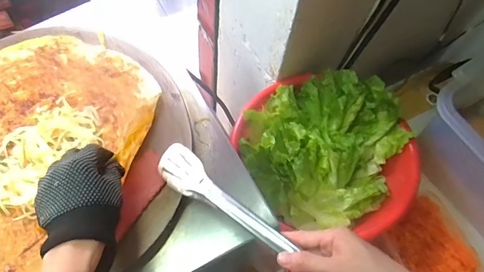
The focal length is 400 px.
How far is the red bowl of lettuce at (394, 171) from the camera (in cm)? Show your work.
Endpoints: (254, 95), (411, 205)
True size ≈ 30.3 cm
Apparent size = √((411 − 254)² + (205 − 95)²) = 192 px
Distance = focal length × true size / apparent size = 400 × 30.3 / 192 = 63.1 cm
